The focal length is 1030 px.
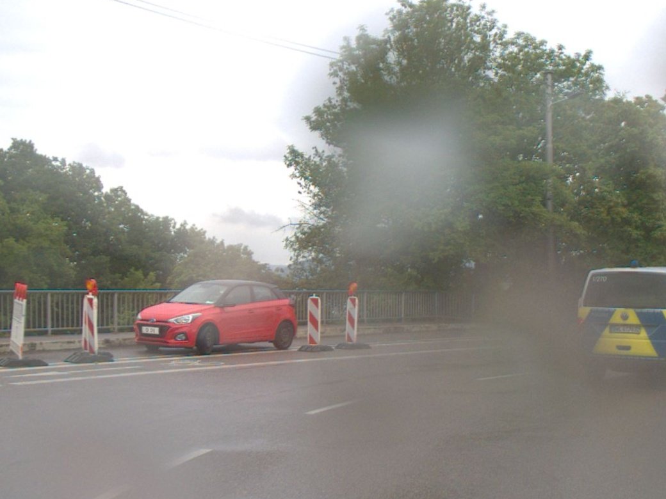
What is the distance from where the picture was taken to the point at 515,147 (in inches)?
1652

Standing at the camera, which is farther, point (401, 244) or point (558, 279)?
point (558, 279)

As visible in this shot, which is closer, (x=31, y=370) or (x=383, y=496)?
(x=383, y=496)

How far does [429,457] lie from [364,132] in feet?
106

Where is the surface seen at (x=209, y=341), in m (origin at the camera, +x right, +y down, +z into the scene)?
(-2.57, 1.83, 21.44)

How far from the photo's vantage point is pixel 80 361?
18.6 m

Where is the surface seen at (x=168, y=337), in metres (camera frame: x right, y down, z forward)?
(-3.37, 1.71, 20.95)

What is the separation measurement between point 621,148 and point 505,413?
30.1 m

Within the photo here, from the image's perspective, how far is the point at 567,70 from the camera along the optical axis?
156ft

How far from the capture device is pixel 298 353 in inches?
874

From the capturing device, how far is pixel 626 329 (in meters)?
17.0

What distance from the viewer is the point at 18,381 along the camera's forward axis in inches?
600

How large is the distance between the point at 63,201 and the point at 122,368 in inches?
2285

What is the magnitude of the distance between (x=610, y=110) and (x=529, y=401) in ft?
102

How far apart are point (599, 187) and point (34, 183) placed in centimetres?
4645

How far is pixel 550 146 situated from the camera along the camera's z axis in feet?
131

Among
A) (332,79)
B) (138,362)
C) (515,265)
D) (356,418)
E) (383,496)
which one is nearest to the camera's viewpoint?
(383,496)

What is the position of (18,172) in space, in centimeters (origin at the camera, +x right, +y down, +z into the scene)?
(-2318, -544, 7608)

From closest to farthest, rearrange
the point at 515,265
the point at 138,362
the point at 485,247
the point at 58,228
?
the point at 138,362, the point at 485,247, the point at 515,265, the point at 58,228

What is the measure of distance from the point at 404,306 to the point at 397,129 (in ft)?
18.7

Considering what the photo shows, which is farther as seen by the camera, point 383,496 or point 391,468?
point 391,468

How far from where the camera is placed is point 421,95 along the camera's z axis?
45.3 metres

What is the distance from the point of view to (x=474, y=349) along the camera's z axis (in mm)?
24834
